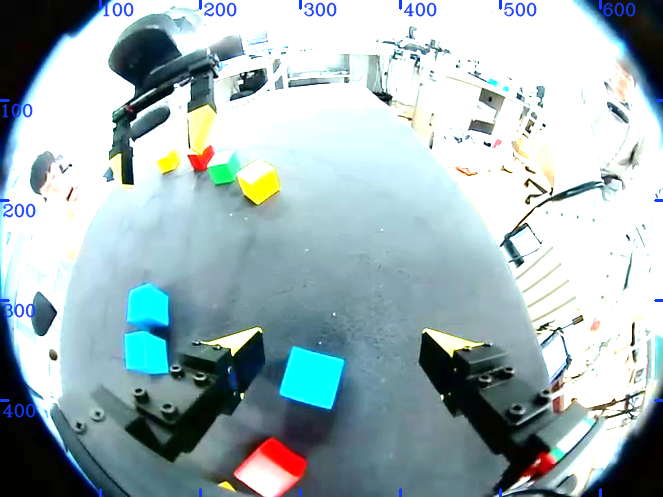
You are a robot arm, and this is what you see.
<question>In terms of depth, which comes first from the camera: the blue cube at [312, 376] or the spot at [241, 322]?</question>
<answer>The blue cube at [312, 376].</answer>
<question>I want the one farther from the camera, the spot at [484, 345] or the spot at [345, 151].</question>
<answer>The spot at [345, 151].</answer>
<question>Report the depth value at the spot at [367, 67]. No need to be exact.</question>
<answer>1938 mm.</answer>
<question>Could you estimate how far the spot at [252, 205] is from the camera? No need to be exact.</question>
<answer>214 mm.</answer>
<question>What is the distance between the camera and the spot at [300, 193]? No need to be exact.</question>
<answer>223 mm.</answer>
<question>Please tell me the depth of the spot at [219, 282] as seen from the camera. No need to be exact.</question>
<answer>167 mm.</answer>
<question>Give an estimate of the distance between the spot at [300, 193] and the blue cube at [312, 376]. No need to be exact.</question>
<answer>179 mm.</answer>
